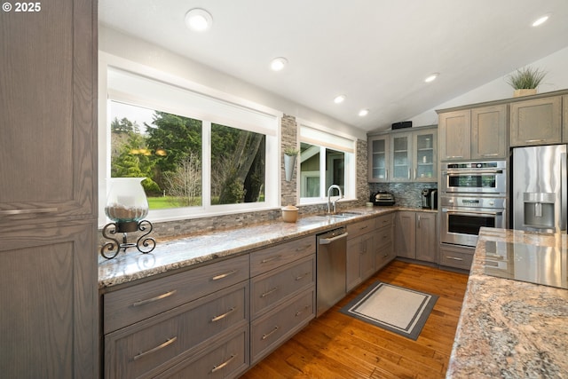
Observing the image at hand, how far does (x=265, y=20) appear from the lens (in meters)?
1.88

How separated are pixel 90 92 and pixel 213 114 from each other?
136 cm

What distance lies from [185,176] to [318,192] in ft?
7.19

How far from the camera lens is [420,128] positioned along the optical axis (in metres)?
4.34

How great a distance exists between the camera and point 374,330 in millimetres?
2305

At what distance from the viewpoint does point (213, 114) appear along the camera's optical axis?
232 cm

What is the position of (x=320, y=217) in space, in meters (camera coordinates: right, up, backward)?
(0.48, -0.36, -3.28)

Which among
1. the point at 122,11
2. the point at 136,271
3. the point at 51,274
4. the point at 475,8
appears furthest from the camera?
the point at 475,8

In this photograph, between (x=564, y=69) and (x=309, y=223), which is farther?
(x=564, y=69)

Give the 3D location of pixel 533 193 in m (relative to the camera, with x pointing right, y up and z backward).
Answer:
(3.11, -0.04, -3.10)

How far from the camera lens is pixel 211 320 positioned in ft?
4.87

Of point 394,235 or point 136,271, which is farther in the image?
point 394,235

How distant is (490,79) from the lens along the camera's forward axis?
155 inches

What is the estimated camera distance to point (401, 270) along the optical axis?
3896mm

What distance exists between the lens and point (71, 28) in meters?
0.96

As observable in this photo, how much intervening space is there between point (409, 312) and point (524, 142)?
271cm

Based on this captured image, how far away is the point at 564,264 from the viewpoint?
4.00ft

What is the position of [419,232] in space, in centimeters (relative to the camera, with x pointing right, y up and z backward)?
(224, -72, -412)

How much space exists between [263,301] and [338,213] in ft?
7.22

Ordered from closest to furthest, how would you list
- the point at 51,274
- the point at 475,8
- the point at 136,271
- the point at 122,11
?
the point at 51,274 < the point at 136,271 < the point at 122,11 < the point at 475,8

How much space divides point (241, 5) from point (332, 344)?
270 cm

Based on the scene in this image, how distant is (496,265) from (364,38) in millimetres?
2114

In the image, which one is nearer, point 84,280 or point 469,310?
point 469,310
